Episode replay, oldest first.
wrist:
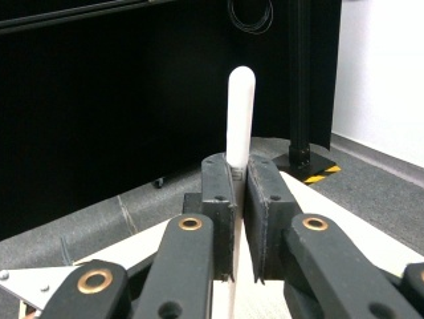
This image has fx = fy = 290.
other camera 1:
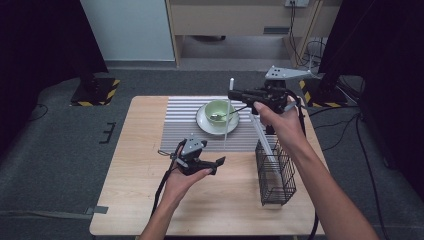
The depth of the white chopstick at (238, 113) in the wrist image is 0.3ft.
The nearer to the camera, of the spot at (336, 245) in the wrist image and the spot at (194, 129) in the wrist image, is the spot at (336, 245) in the wrist image.
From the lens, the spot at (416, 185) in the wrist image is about 4.6ft away.
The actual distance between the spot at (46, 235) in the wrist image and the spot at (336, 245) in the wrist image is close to 5.7ft.
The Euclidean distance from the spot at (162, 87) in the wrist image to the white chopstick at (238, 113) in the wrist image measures 4.4ft.
